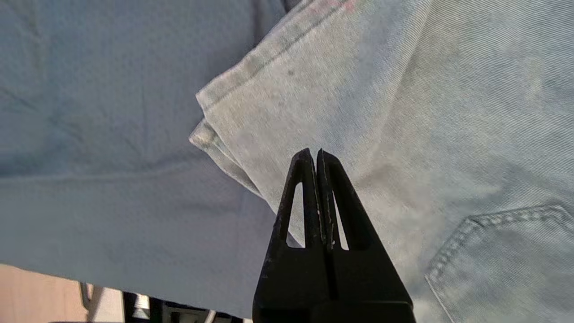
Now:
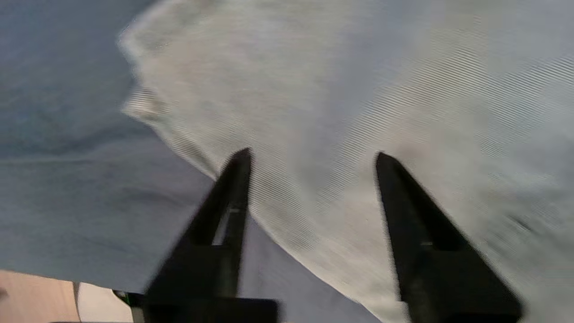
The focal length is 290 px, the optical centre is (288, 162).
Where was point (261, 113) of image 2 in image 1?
[284, 141]
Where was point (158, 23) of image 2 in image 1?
[220, 84]
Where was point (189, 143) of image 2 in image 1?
[232, 162]
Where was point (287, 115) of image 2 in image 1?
[301, 142]
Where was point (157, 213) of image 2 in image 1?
[200, 219]
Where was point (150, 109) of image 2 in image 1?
[206, 139]
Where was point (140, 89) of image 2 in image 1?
[203, 125]
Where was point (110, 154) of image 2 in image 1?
[172, 173]
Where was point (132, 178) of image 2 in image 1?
[185, 191]
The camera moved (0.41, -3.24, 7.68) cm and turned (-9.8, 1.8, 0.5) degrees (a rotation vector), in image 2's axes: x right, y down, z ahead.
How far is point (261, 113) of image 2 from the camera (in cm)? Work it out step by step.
Match in image 1: (284, 141)
Lens distortion: small
Without the rotation = (284, 141) rotated by (9.8, -1.8, -0.5) degrees = (274, 90)
Parallax in y = 90 - 113 = -23 px
Pixels from centre = 90 - 162 = -72 px
Depth = (focal length × move down - pixels from centre × move ahead) / parallax = (290 × (-3.24) - (-72) × 7.68) / (-23) = (-939.6 - (-552.96)) / (-23) = -386.64 / (-23) = 16.8 cm
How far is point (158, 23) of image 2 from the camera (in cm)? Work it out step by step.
Match in image 1: (220, 84)
Lens distortion: small
Without the rotation = (220, 84) rotated by (9.8, -1.8, -0.5) degrees = (205, 27)
Parallax in x = 205 - 158 = 47 px
Pixels from centre = 205 - 288 = -83 px
Depth = (focal length × move right - pixels from centre × move ahead) / parallax = (290 × 0.41 - (-83) × 7.68) / 47 = (118.9 - (-637.44)) / 47 = 756.34 / 47 = 16.1 cm
